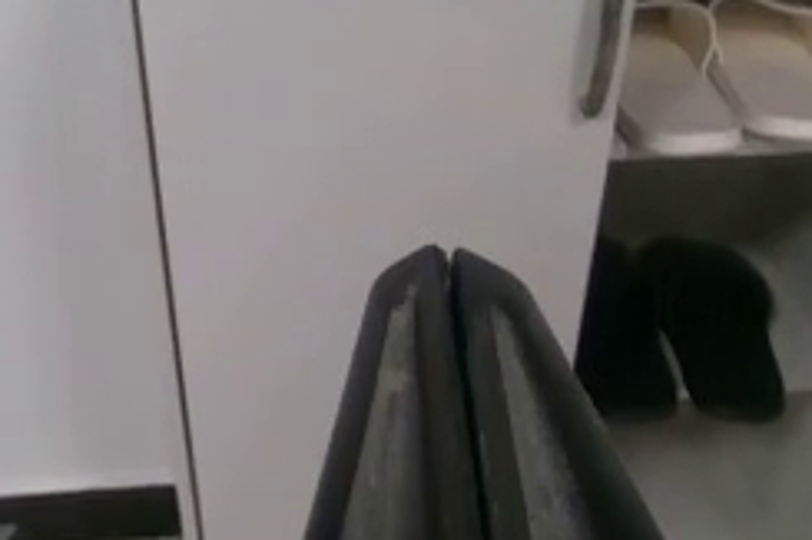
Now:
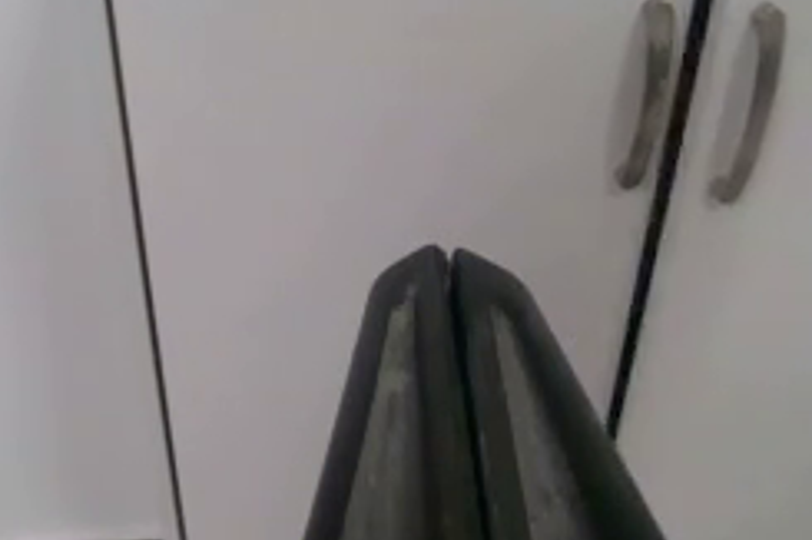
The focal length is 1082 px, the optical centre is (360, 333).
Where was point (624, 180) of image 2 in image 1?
[587, 109]
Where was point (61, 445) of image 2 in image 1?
[74, 391]
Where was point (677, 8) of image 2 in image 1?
out of view
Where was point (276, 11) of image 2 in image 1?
out of view
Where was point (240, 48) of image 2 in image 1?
out of view
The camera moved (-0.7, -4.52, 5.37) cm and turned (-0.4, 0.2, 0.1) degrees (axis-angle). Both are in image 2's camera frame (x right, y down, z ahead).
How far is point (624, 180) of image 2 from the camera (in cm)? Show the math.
Same point in image 1: (587, 109)
Lens distortion: small
With the camera's turn undone = (587, 109) rotated by (0.4, -0.2, -0.1) degrees = (583, 101)
Shift in y = 101 - 180 = -79 px
Pixels from centre = 101 - 333 = -232 px
Depth = (focal length × move down - pixels from centre × move ahead) / shift = (1082 × (-4.52) - (-232) × 5.37) / (-79) = (-4890.64 - (-1245.84)) / (-79) = -3644.8 / (-79) = 46.1 cm
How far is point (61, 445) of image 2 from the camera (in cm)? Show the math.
Same point in image 1: (74, 391)
Lens distortion: small
With the camera's turn undone = (74, 391) rotated by (0.4, -0.2, -0.1) degrees = (70, 384)
Shift in y = 384 - 445 = -61 px
Pixels from centre = 384 - 333 = 51 px
Depth = (focal length × move down - pixels from centre × move ahead) / shift = (1082 × (-4.52) - 51 × 5.37) / (-61) = (-4890.64 - 273.87) / (-61) = -5164.51 / (-61) = 84.7 cm
